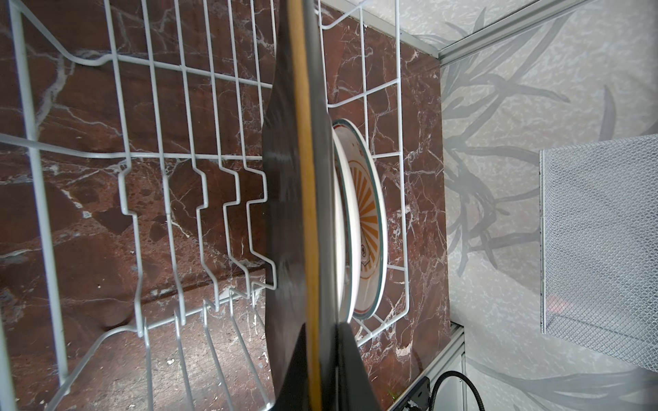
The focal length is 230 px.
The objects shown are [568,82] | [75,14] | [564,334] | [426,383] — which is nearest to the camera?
[75,14]

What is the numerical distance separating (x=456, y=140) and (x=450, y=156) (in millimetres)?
43

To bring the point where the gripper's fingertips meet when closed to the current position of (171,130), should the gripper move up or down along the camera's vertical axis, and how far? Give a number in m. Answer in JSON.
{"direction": "up", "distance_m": 0.123}

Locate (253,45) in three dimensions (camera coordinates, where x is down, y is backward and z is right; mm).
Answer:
(-188, -291, -94)

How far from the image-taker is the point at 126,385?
0.223 metres

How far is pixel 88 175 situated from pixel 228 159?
121 mm

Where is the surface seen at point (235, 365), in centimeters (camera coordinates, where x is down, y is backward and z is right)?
(18.6, -28.5, -11.5)

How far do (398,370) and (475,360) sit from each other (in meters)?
0.355

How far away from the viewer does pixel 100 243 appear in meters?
0.210

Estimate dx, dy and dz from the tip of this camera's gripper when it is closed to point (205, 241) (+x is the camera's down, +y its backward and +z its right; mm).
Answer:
(-11, -168, -139)

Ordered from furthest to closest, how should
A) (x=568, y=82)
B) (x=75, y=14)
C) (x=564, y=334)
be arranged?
(x=568, y=82) → (x=564, y=334) → (x=75, y=14)

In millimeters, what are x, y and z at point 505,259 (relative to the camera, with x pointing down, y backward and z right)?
(132, -593, 457)

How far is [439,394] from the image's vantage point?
1.994 ft

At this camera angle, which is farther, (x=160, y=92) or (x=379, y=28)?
(x=379, y=28)

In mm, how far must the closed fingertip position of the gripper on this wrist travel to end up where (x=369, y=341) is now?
402

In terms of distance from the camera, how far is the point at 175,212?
0.803ft

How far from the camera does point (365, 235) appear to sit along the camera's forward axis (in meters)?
0.176

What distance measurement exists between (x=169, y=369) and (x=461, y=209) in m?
0.707

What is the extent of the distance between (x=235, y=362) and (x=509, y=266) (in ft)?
2.145

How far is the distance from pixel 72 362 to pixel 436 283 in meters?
0.638

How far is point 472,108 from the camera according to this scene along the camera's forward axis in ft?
1.999

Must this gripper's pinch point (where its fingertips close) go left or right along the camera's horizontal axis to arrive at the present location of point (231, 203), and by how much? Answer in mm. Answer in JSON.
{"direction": "left", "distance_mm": 115}

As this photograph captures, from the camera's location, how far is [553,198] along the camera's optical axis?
0.433m

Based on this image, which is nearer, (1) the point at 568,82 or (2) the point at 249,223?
(2) the point at 249,223

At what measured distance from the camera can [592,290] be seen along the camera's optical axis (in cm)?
45.4

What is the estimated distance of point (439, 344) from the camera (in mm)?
612
